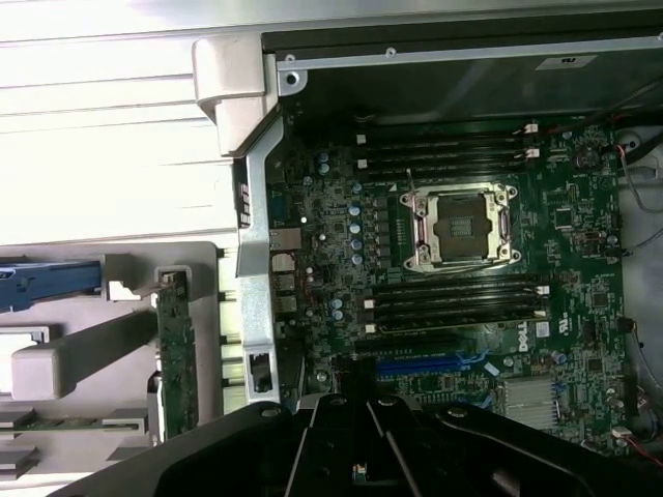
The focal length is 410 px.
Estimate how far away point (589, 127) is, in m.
0.353
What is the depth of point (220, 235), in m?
0.369
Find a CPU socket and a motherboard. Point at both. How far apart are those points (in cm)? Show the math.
CPU socket: at (461, 225), depth ~ 34.9 cm
Motherboard: at (448, 254), depth ~ 35.0 cm
Gap in the image plane ~ 2.7 cm
Depth gap = 35.0 - 34.9 = 0.1 cm
Straight-line distance = sqrt(gap in the image plane**2 + depth gap**2) = sqrt(2.7**2 + 0.1**2) = 2.7 cm
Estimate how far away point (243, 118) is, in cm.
20.2
